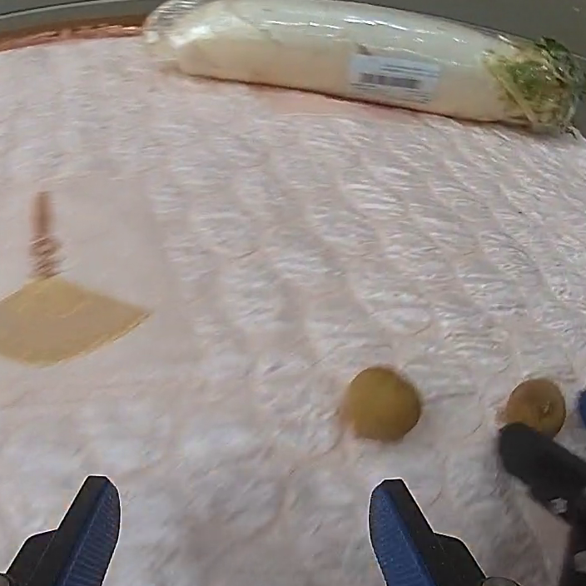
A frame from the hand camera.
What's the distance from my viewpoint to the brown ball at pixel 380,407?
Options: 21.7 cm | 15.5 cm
15.5 cm
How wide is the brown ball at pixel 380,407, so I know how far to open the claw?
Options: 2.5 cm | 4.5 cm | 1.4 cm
2.5 cm
